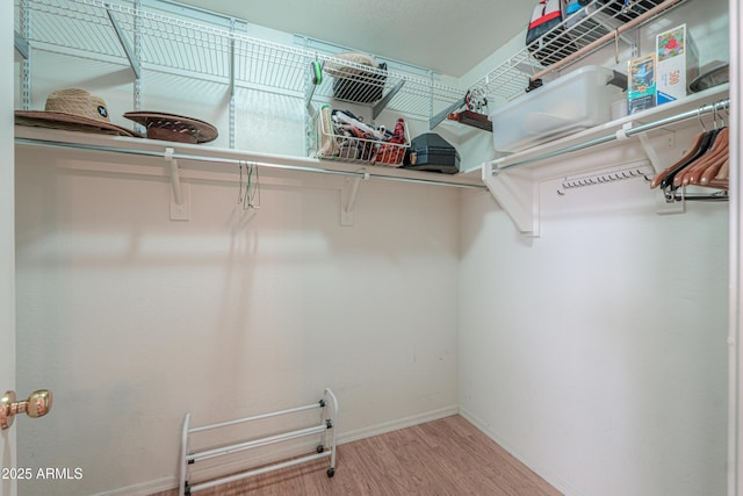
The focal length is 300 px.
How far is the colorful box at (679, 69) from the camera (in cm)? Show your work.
Endpoints: (676, 26), (676, 100)
Actual span ≈ 24.9 cm
Span in the image = 100 - 26 = 74 px
Depth = focal length × actual span / span in the image = 300 × 24.9 / 74 = 100.9 cm
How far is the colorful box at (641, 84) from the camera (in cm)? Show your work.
Endpoints: (641, 56), (641, 111)
Actual span ≈ 20.1 cm
Span in the image = 111 - 56 = 55 px
Depth = focal length × actual span / span in the image = 300 × 20.1 / 55 = 109.6 cm
